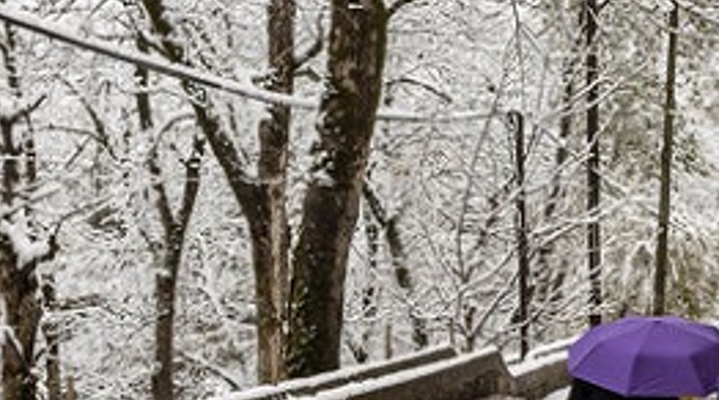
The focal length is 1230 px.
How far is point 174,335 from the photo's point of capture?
22433 millimetres

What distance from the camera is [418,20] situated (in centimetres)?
1750

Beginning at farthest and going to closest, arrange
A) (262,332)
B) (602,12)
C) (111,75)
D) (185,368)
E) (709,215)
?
(709,215)
(185,368)
(602,12)
(111,75)
(262,332)

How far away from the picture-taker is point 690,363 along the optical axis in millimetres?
6186

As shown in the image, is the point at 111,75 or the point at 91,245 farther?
the point at 91,245

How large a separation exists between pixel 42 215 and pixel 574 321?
11715mm

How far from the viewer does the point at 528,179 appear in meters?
21.7

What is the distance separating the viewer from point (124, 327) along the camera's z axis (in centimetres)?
2227

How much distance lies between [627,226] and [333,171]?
19.4m

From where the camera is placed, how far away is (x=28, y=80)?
658 inches

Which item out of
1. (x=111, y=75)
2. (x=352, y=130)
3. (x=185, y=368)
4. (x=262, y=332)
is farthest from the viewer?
(x=185, y=368)

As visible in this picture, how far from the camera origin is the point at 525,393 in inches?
483

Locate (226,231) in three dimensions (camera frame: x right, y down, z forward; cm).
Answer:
(-237, 56, 2210)

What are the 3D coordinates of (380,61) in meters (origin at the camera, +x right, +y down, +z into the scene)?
(0.16, -1.09, 9.63)

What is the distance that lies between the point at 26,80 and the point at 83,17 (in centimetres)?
149

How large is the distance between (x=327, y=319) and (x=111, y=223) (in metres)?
13.2

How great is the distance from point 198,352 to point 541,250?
6937 mm

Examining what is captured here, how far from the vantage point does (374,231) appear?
22.6 metres

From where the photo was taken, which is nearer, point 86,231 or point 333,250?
point 333,250

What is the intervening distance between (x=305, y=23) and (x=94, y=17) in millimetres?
2924

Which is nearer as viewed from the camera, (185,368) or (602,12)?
(602,12)

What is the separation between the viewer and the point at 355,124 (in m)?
9.42

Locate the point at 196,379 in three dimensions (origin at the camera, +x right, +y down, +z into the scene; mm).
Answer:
(-3167, 3487, 24216)
